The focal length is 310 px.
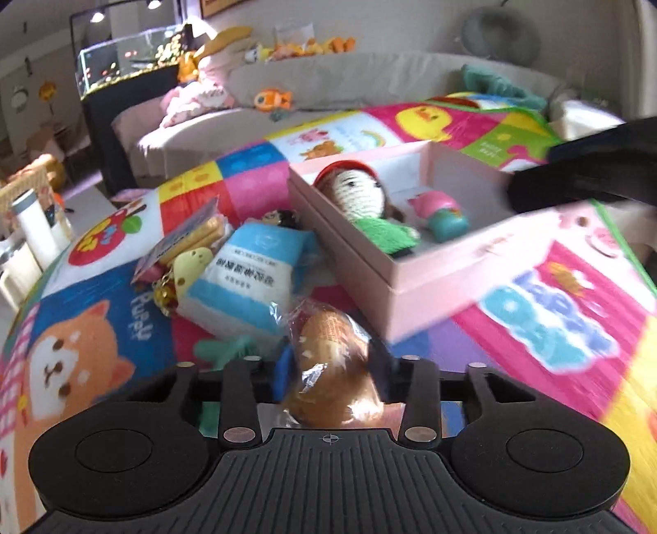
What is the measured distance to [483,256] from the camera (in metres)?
0.194

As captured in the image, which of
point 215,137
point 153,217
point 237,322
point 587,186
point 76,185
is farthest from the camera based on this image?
point 76,185

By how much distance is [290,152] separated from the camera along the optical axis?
44.4cm

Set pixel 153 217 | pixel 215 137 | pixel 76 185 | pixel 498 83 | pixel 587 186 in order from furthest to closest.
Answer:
pixel 76 185, pixel 215 137, pixel 498 83, pixel 153 217, pixel 587 186

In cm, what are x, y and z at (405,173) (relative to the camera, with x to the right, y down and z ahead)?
(9.6, -12.1, 36.5)

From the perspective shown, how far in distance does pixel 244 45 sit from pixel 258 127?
89.0 centimetres

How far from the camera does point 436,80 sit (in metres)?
0.916

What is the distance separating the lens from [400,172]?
1.182ft

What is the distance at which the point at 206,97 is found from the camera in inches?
60.27

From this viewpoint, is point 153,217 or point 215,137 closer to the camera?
point 153,217

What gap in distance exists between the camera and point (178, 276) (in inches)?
9.16

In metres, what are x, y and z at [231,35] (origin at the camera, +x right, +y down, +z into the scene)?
(-0.603, -1.455, 1.418)

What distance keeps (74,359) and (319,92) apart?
1402 mm

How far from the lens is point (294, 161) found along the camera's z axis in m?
0.428

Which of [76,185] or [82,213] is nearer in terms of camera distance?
[82,213]

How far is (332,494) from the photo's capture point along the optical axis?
44mm

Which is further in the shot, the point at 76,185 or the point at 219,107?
the point at 76,185

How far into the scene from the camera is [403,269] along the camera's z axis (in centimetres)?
16.7

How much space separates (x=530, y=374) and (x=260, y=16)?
7.008 ft

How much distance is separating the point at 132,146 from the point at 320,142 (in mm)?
1690

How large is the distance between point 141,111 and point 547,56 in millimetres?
2214

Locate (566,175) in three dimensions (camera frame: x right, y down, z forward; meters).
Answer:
(0.082, -0.033, 0.079)
